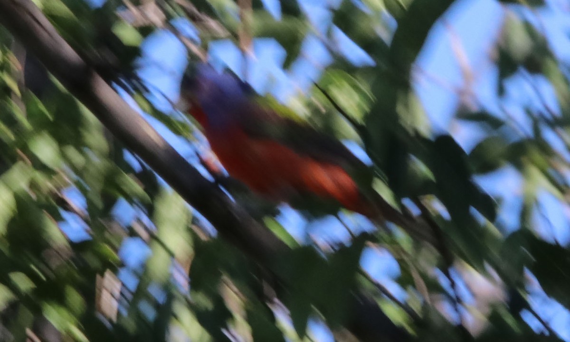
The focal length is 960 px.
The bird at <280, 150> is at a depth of 440 mm.
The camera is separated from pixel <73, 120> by 355 mm.
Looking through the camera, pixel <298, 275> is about 282 mm away.
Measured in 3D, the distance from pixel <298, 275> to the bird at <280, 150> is 164 mm.
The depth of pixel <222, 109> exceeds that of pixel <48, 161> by 152 mm.
